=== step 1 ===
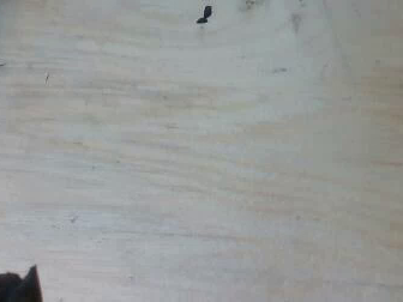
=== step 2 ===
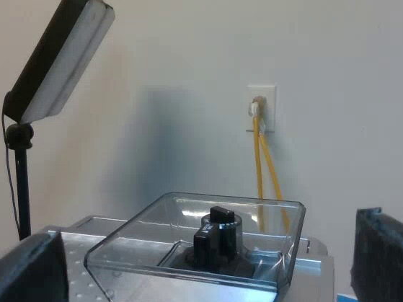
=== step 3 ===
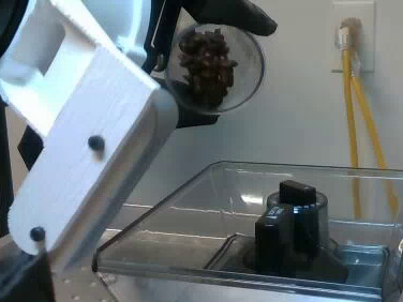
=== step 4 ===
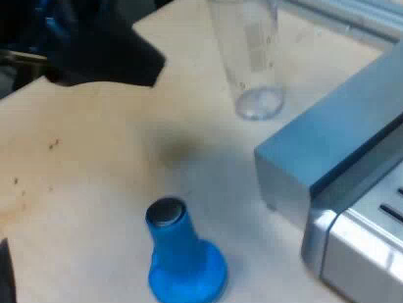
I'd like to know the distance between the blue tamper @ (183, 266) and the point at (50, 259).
about 117 mm
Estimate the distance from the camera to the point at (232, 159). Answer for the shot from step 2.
about 1200 mm
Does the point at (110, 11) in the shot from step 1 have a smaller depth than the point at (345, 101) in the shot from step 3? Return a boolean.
true
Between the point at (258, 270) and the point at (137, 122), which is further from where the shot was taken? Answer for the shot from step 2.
the point at (137, 122)
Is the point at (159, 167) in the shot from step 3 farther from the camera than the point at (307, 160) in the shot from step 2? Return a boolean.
true
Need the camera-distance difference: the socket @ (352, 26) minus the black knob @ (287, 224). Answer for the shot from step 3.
about 783 mm
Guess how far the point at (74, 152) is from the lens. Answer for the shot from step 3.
about 243 mm
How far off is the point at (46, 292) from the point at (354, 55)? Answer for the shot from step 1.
about 186 mm
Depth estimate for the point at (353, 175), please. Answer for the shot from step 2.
about 1112 mm
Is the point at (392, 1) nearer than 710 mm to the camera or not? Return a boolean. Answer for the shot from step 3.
false
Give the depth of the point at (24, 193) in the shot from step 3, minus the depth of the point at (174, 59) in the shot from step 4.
-317 mm
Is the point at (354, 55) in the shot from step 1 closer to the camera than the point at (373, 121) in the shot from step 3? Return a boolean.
true
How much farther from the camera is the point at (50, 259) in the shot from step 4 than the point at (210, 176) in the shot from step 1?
98 mm
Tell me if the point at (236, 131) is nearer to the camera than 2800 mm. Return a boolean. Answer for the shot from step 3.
true
